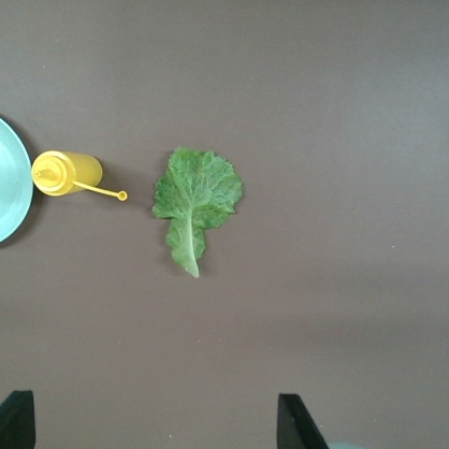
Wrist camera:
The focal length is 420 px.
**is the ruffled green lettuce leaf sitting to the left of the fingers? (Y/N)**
N

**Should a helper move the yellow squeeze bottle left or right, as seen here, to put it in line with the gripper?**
right

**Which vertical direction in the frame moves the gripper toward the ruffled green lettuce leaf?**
up

